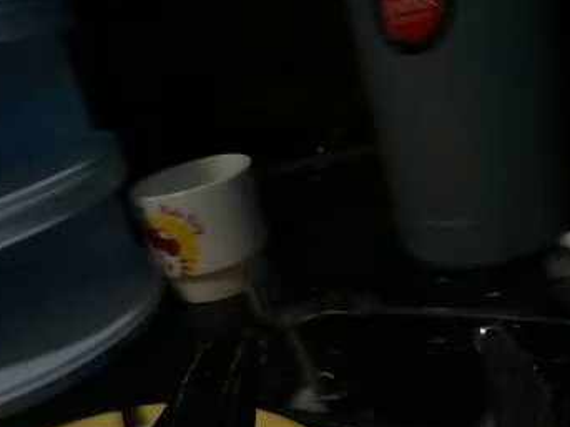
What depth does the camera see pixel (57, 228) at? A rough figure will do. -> 42 cm
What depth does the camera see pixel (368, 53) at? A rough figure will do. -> 37 cm
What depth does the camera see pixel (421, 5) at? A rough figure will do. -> 34 cm
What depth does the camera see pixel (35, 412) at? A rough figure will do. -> 36 cm
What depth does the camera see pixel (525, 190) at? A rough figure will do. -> 38 cm
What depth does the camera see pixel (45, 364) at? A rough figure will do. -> 39 cm
